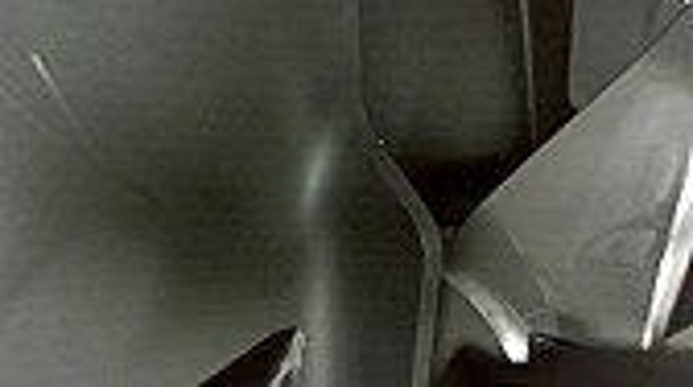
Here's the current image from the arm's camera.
**Question:** Compute the depth of point (43, 121) in camera coordinates. Give it in meters. No need to be exact. Format: JSON
**Answer:** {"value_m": 0.11}

**Question:** How far does point (129, 199) lie from the point of view of this shot? Give it in meters. No need to be exact. Format: JSON
**Answer:** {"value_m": 0.13}

**Question:** Give the depth of point (88, 34) relative to the camera. Give it in meters. No need to be exact. Format: JSON
**Answer:** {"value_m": 0.11}

**Question:** what's the real distance point (43, 121) to point (179, 166)
Give it in meters. No need to be exact. Format: JSON
**Answer:** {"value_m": 0.04}

**Question:** Which of point (381, 269) or point (150, 179) is the shorter distance from the camera? Format: JSON
**Answer:** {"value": "point (150, 179)"}

**Question:** What is the distance between the camera and point (179, 166)? Give it in meters. No need to be exact. Format: JSON
**Answer:** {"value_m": 0.13}

**Question:** If I'm looking through this camera, how far away is point (204, 195)? Give it in meters. No need to be exact. Format: JSON
**Answer:** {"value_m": 0.14}

**Question:** Distance of point (88, 34) relative to point (381, 269)? Give it in meters. No need to be exact. Format: JSON
**Answer:** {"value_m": 0.14}

